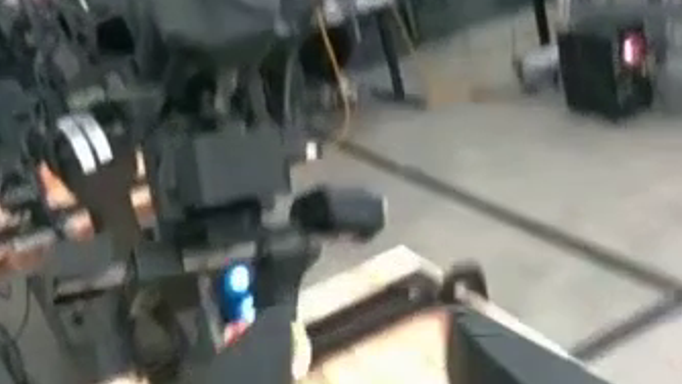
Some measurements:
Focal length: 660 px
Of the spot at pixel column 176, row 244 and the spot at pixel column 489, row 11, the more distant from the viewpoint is the spot at pixel column 489, row 11.
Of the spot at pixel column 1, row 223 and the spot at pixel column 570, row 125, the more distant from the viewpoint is the spot at pixel column 570, row 125.
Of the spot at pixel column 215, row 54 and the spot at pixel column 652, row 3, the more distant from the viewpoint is the spot at pixel column 652, row 3.
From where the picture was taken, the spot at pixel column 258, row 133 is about 1 foot away.
